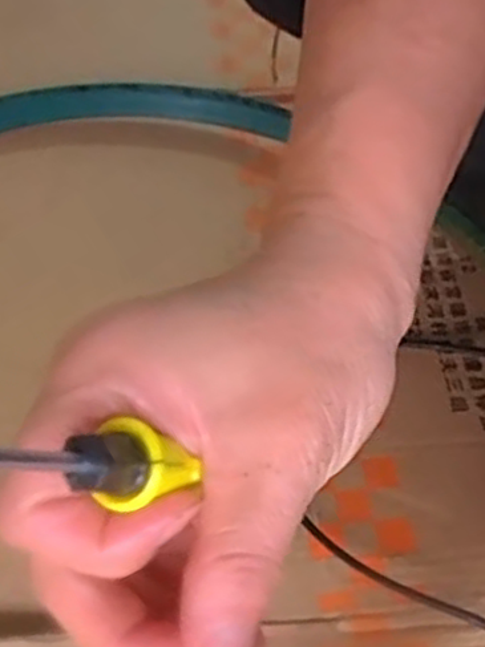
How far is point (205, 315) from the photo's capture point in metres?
0.194

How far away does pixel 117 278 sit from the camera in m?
0.616

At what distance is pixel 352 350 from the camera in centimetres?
20.3

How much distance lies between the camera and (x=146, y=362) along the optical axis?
0.606 ft

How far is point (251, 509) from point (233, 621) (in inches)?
0.97

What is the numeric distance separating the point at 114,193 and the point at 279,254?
447 mm

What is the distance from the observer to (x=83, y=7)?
819 mm

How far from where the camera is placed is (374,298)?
21.2cm

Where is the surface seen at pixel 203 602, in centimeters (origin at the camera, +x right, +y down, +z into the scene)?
(-0.8, 6.0, 17.5)

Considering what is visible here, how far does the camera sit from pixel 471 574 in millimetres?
482

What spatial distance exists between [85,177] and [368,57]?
433mm

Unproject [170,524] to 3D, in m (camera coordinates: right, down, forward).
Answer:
(-0.015, 0.043, 0.179)

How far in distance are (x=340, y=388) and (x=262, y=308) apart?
25 millimetres

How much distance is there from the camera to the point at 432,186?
0.242 meters

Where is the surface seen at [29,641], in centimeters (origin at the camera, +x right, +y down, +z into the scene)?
(-10.9, 16.2, 40.9)

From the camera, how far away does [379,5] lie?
0.810 ft

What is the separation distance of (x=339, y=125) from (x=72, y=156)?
17.74 inches
